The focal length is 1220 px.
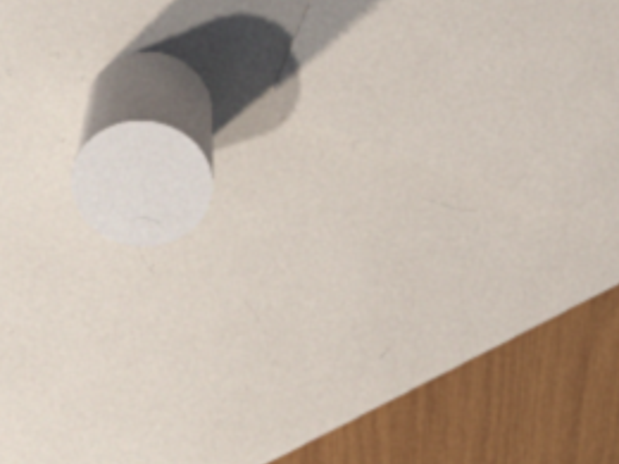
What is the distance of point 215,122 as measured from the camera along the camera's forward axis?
31.8 cm

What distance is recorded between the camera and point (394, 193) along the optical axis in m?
0.333

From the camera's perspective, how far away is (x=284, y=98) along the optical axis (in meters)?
0.313

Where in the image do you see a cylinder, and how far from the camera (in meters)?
(144, 151), 0.276 meters

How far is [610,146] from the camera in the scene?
0.327 m

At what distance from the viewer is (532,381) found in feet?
1.215
